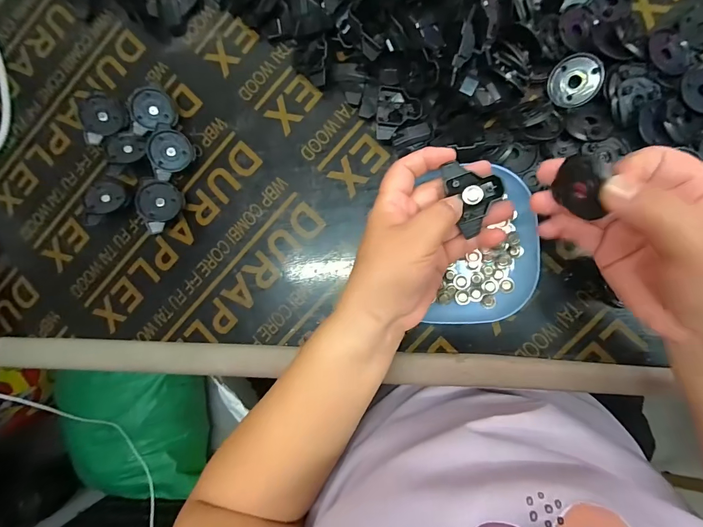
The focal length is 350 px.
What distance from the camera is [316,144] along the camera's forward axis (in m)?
0.374

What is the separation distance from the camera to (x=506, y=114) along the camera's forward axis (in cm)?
33.0

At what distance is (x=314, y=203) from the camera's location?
37.3 centimetres

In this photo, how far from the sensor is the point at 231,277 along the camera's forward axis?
387mm

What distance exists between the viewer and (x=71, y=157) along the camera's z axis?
0.434 m

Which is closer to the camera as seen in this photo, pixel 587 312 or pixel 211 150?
pixel 587 312

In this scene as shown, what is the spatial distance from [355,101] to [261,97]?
0.105m

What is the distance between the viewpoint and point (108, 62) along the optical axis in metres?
0.423

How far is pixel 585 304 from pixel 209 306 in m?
0.378

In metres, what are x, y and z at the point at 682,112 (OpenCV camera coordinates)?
(0.280, -0.127, 0.289)

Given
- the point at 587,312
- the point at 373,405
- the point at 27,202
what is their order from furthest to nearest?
the point at 27,202 > the point at 373,405 > the point at 587,312

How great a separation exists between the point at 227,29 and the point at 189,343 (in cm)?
34.7

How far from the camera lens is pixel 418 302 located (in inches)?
9.73

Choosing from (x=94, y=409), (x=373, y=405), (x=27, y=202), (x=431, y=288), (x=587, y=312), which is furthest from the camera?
(x=94, y=409)

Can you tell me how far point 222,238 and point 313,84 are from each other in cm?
19.1

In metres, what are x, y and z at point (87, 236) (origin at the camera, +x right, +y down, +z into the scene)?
(-0.305, -0.031, 0.424)

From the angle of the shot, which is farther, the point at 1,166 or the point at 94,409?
the point at 94,409

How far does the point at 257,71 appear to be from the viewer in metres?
0.388

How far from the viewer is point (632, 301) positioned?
0.226m

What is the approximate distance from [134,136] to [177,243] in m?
0.125

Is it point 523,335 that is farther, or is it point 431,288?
point 523,335

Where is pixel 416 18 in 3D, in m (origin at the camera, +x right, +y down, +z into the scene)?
(0.054, -0.204, 0.296)
